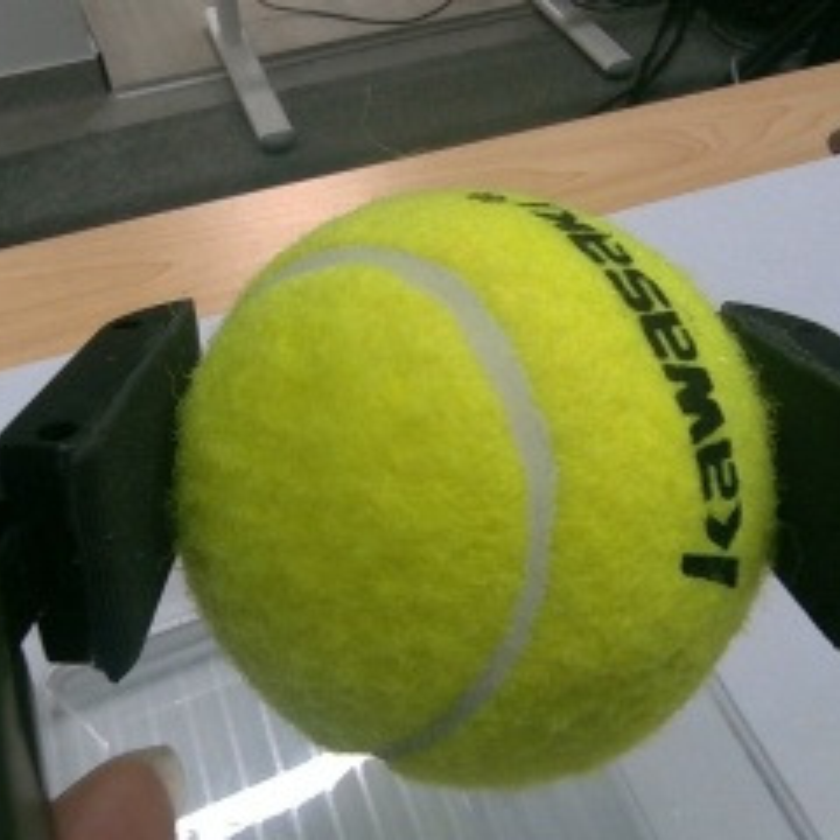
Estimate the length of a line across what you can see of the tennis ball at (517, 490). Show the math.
True size ≈ 6.8 cm
Edge pixels: (176, 490), (771, 490)
Size in pixels = 771 - 176 = 595 px
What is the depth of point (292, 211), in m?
0.393
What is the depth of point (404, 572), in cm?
7.4
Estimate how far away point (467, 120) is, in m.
1.560
